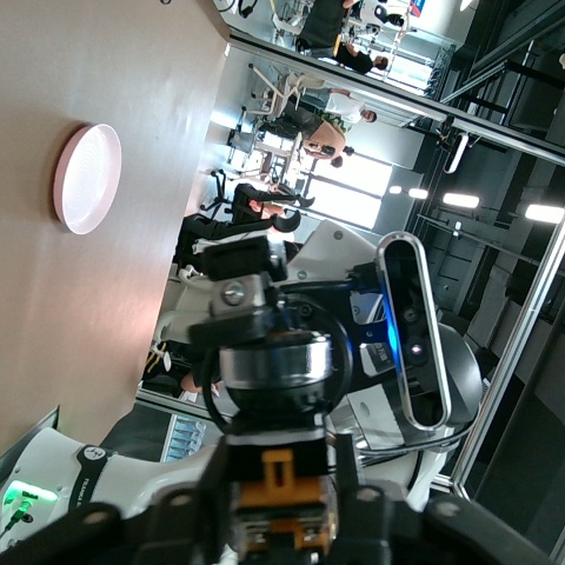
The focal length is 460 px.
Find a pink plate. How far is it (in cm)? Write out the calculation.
Position in the image: (87, 173)
Endpoints: (73, 232), (100, 124)
Size in pixels = √((100 - 73)² + (232 - 124)²) = 111 px
True size ≈ 18.6 cm
Distance from the camera = focal length · true size / size in pixels = 460 · 18.6 / 111 = 77.1 cm
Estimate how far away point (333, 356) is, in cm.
25.0
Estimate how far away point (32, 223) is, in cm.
65.9
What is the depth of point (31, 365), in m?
0.783
